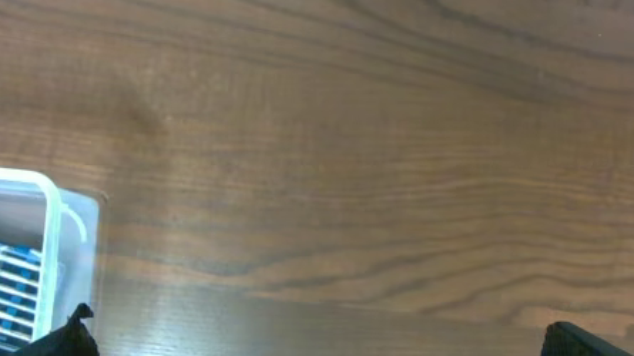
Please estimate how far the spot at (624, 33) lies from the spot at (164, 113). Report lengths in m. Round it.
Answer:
The distance is about 0.41m.
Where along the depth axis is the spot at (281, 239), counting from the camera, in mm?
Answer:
The camera is 378mm from the spot at (281, 239).
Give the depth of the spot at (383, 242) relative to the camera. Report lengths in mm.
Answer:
I'd estimate 384mm.
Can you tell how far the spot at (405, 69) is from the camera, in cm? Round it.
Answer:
I'd say 40cm.
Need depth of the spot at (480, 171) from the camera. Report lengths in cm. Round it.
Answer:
Somewhere near 40cm.
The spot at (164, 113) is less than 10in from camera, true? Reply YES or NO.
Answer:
NO
